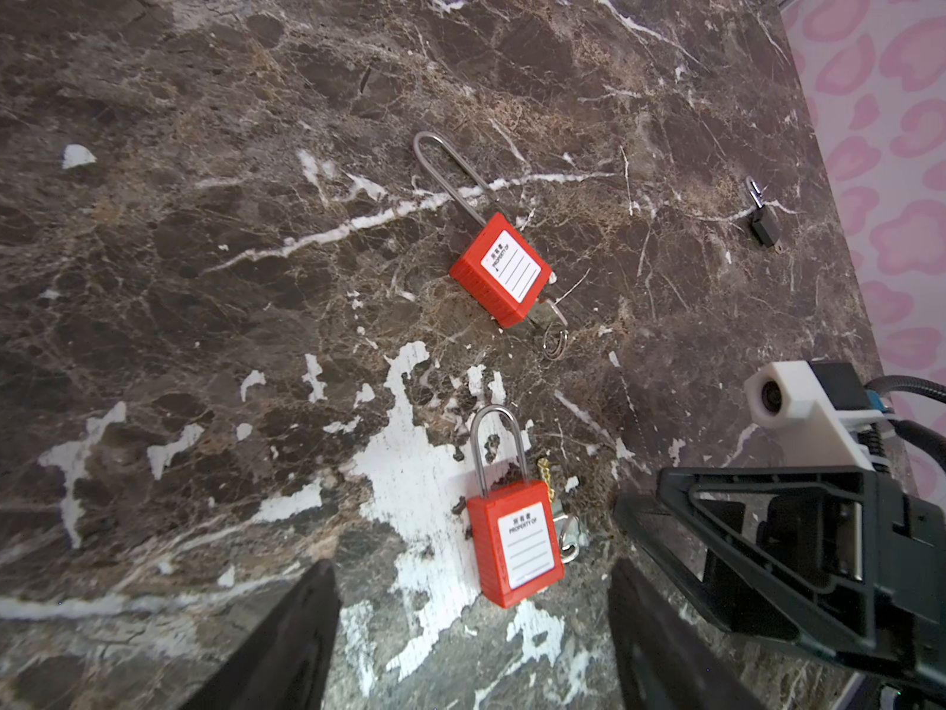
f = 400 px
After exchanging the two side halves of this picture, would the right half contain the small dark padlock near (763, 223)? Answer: No.
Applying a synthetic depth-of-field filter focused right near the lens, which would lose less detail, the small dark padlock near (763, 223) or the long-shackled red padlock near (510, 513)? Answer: The long-shackled red padlock.
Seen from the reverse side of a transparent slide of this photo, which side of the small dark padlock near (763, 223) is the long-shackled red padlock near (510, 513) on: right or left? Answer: Right.
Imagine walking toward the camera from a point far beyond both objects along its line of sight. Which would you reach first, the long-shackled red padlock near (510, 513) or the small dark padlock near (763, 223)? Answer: The small dark padlock.
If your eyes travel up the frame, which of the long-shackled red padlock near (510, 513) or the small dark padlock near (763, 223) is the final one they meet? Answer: The small dark padlock.
